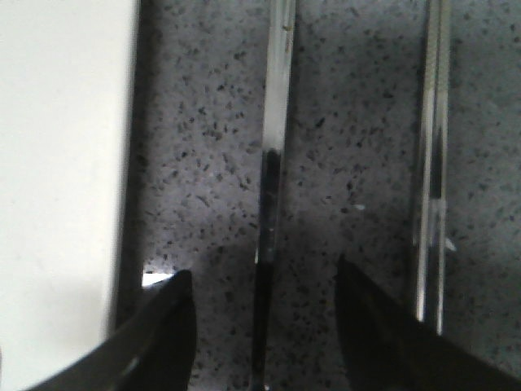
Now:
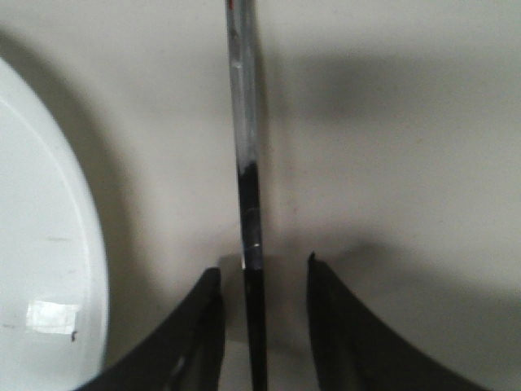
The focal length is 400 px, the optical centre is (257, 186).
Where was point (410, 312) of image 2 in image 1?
out of view
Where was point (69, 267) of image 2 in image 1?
out of view
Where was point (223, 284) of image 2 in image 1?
on the gripper
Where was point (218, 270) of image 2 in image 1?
on the gripper
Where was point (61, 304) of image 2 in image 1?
out of view
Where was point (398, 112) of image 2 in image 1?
out of view
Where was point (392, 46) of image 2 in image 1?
out of view
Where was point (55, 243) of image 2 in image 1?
out of view
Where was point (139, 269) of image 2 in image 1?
out of view
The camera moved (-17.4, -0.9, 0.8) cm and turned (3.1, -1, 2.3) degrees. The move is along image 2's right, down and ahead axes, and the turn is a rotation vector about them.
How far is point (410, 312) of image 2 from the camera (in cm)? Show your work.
Same point in image 1: out of view, so can't triangulate
Estimated depth: about 12.7 cm
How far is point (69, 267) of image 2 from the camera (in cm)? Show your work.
Same point in image 1: out of view, so can't triangulate
Estimated depth: about 12.7 cm
